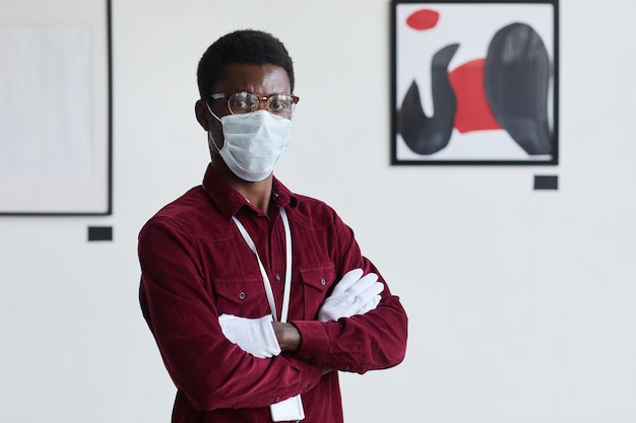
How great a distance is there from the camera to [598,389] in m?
3.03

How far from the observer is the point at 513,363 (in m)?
3.02

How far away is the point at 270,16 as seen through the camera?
296 cm

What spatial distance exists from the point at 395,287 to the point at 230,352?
1.82 metres

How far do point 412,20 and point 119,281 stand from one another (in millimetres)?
1509

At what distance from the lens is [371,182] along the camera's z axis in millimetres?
2988

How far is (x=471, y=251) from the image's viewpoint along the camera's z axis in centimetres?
301

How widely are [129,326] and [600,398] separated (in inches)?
73.1

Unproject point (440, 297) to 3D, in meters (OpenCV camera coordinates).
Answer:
(0.47, 0.33, 3.00)

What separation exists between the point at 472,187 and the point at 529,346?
66cm

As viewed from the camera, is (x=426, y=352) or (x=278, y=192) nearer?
(x=278, y=192)

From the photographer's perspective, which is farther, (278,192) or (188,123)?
(188,123)

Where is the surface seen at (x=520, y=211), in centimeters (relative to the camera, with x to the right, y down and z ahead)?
(79, 0, 301)

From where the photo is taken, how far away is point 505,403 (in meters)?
3.02

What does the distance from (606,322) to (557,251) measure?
341 mm

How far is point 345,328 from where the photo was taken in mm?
1366

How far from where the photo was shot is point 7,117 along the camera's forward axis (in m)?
2.98

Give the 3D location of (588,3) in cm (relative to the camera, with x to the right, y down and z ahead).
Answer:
(105, -80, 299)

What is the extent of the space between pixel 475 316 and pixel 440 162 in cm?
62

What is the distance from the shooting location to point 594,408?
3.03 meters

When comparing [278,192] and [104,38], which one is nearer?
[278,192]
